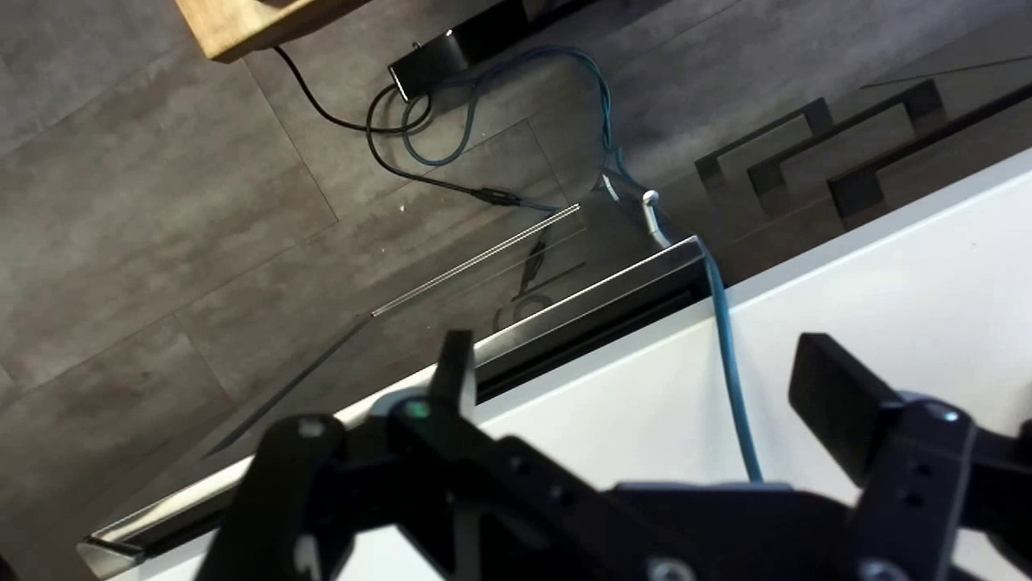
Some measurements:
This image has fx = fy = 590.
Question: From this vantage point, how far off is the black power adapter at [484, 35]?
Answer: ~43.2 inches

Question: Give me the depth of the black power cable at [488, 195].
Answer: ~49.9 inches

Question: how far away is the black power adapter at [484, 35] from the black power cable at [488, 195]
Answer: ~12.5 inches

